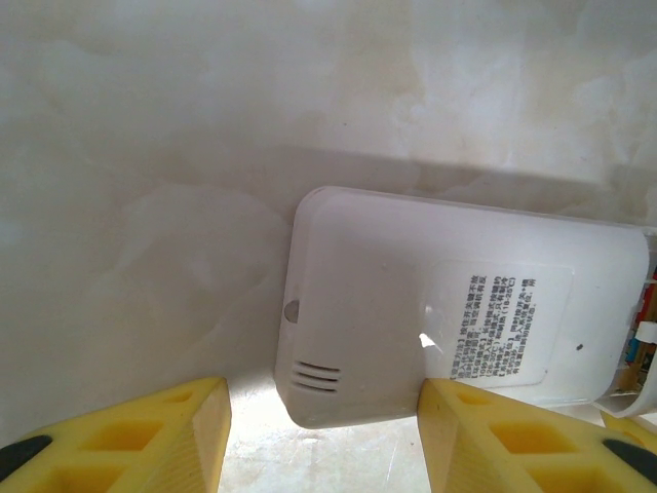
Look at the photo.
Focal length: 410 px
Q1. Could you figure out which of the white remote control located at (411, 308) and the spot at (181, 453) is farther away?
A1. the white remote control located at (411, 308)

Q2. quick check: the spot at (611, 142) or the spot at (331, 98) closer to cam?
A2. the spot at (331, 98)

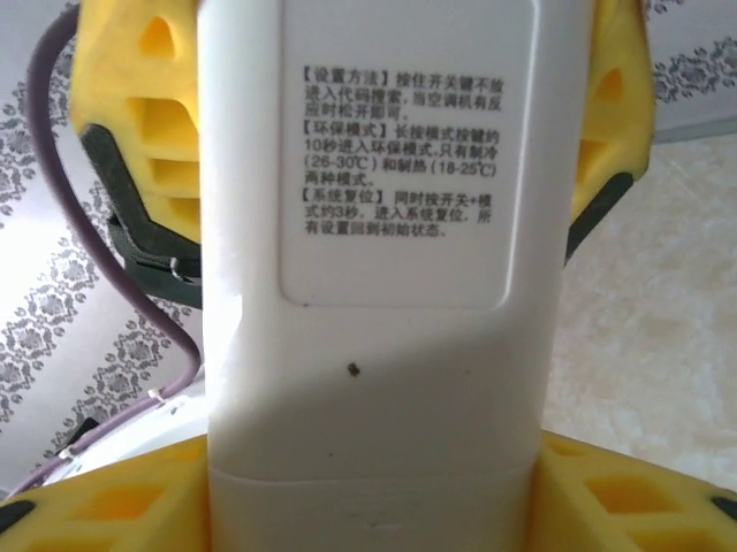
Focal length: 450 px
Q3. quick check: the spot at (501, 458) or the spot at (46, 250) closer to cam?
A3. the spot at (501, 458)

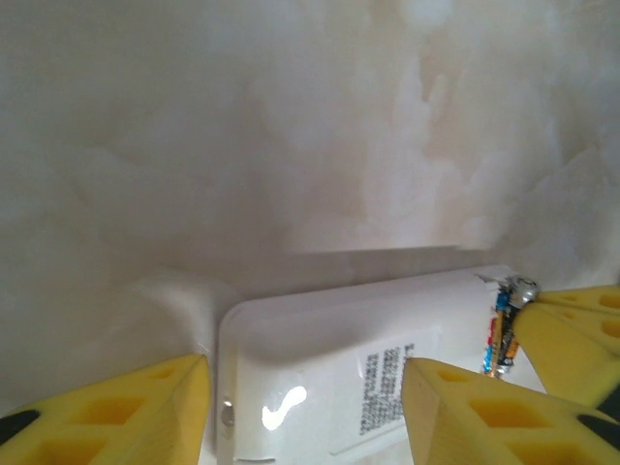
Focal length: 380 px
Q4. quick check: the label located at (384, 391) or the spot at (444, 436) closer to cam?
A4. the spot at (444, 436)

